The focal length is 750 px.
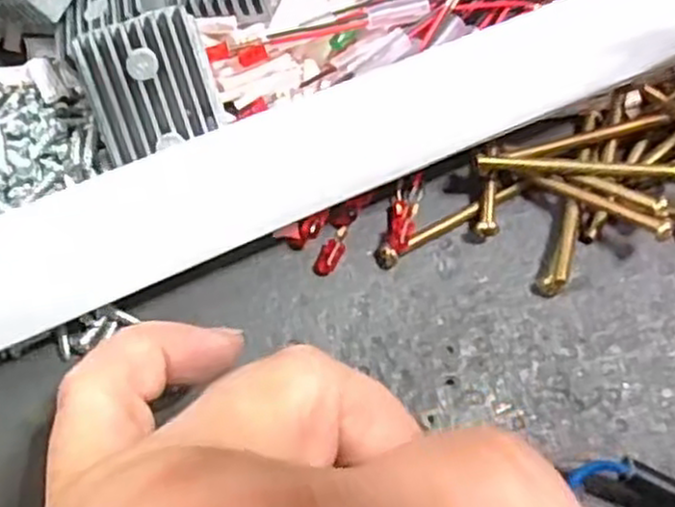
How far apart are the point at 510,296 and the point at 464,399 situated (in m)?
0.03

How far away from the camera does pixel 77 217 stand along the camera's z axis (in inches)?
7.72

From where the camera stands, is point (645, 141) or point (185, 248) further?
point (645, 141)

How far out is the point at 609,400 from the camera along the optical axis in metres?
0.20

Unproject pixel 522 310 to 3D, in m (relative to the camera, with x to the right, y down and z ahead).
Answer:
(0.048, 0.015, 0.206)

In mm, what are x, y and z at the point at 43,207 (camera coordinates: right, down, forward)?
(-80, -12, 197)

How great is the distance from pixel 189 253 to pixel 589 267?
0.11 meters

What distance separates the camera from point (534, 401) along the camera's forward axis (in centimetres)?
19.9

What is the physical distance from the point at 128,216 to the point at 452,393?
0.314 feet

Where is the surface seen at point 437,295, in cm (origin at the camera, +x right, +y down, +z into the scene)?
(2.6, 1.1, 20.7)

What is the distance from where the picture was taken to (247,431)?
0.438 ft

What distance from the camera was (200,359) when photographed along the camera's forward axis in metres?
0.16

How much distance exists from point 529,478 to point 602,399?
3.76 inches

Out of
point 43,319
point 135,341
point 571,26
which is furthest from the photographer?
point 571,26

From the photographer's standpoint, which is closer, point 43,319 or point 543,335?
point 43,319

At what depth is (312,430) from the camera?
0.458 feet

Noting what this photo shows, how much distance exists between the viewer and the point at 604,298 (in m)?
0.21

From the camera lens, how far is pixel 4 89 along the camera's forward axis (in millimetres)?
215

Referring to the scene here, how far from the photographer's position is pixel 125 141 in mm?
190

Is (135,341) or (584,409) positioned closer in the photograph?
(135,341)

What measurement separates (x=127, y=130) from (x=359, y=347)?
83mm

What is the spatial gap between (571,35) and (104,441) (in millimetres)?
156

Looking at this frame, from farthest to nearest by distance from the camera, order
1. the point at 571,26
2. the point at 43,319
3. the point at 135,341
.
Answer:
the point at 571,26
the point at 43,319
the point at 135,341
